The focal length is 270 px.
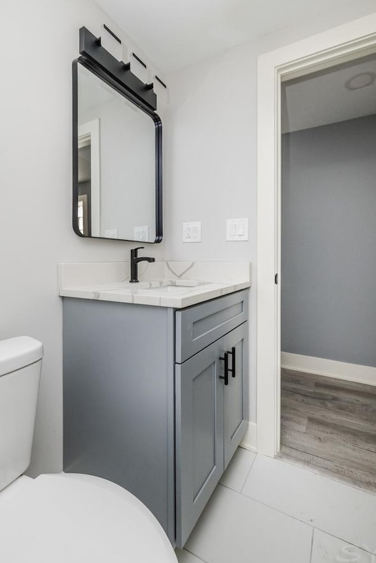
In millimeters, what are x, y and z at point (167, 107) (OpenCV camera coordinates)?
(-131, -1127, 1741)

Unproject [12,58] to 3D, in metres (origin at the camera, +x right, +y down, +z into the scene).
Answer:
(-0.63, -0.80, 0.98)

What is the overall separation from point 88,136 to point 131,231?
0.49 m

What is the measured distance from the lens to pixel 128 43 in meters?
1.48

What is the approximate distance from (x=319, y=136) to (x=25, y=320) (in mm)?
2697

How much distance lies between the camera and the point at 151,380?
92 centimetres

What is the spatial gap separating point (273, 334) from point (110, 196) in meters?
1.11

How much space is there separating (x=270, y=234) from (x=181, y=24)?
118 cm

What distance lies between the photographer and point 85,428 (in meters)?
1.10

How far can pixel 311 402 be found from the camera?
200 centimetres

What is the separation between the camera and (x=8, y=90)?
3.19 ft

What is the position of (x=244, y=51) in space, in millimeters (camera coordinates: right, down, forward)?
(313, -1268, 1472)

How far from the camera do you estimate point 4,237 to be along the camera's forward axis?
98cm

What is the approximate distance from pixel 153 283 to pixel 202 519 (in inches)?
41.7

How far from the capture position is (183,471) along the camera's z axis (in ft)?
2.92

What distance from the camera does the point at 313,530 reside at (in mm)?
1043

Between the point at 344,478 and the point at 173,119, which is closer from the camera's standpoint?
the point at 344,478

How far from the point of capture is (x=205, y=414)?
1.03 metres

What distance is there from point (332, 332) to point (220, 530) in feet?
6.20

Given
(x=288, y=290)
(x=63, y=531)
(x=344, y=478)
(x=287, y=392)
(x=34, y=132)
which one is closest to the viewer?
(x=63, y=531)

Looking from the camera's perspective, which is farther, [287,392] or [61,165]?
[287,392]

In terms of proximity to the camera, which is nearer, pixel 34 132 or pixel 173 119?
pixel 34 132

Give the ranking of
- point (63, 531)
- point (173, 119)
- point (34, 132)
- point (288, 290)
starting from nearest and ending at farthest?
point (63, 531)
point (34, 132)
point (173, 119)
point (288, 290)
